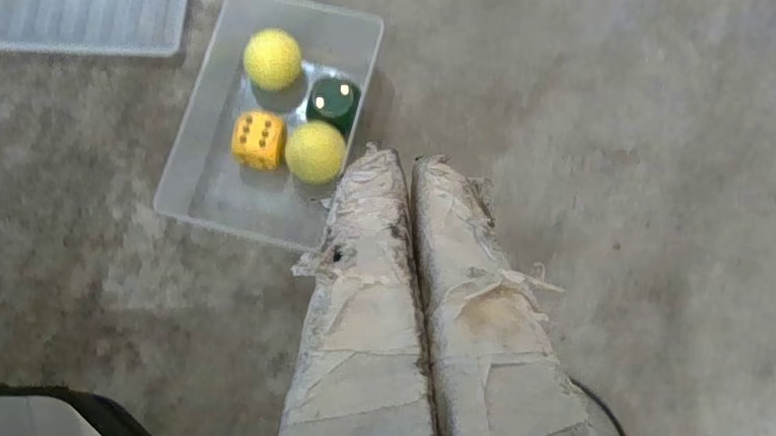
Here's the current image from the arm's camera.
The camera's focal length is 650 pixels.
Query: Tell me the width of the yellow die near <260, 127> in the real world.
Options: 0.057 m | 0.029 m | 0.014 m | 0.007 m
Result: 0.057 m
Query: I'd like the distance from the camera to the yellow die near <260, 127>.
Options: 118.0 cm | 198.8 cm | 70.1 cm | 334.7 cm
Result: 70.1 cm
